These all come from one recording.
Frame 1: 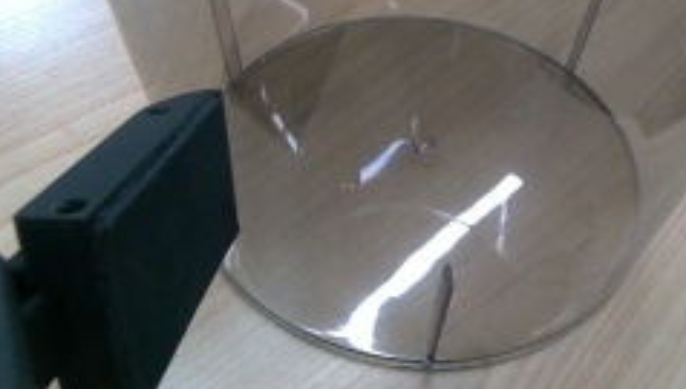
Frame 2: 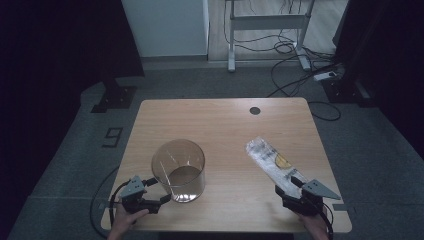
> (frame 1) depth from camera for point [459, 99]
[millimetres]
215
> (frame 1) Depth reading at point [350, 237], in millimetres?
180
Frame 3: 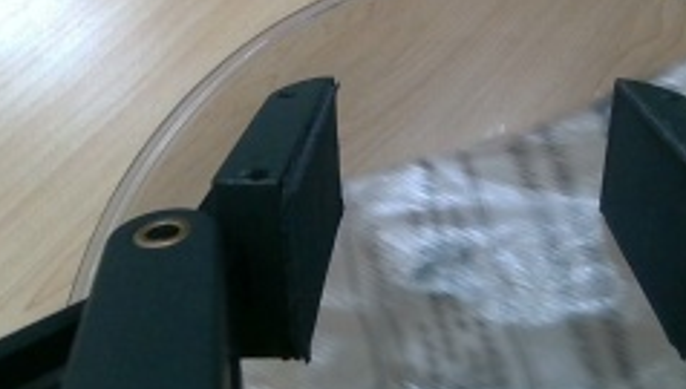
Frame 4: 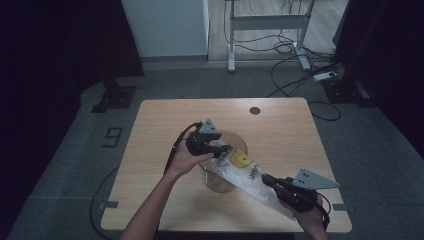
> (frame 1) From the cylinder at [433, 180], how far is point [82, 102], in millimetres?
117
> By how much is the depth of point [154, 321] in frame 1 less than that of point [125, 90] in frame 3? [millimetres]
267
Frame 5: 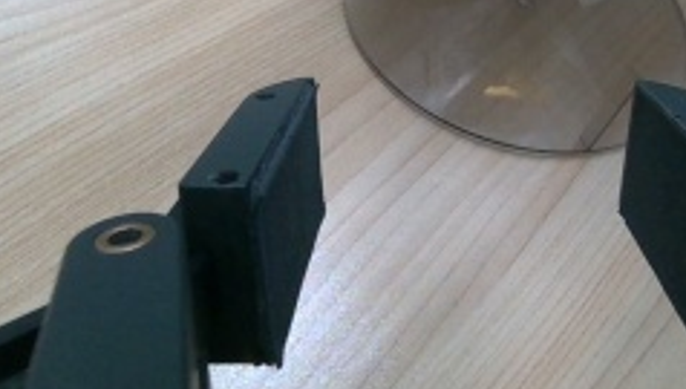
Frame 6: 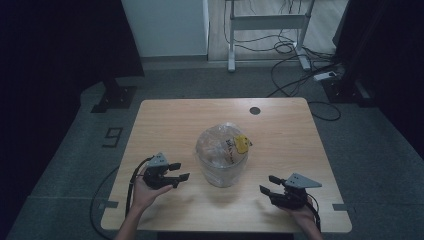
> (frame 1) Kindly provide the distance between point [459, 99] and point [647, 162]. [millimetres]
67
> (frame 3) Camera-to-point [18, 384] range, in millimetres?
73
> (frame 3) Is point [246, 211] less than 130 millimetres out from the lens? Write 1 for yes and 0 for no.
1
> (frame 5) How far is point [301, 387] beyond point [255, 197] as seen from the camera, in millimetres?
85
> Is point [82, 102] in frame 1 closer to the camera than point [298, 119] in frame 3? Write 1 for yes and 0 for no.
0
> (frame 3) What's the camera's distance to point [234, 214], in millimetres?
81
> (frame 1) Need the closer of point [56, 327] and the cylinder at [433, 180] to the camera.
point [56, 327]
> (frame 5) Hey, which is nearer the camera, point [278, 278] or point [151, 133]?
point [278, 278]
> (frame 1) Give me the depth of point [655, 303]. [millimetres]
164
